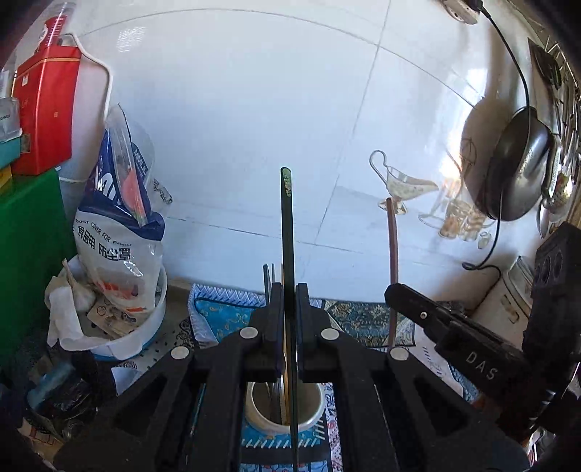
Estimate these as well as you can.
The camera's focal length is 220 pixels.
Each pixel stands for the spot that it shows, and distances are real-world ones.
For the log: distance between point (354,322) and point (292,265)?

About 0.348 m

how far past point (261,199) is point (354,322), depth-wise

About 0.119 m

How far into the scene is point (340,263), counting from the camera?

About 0.357 m

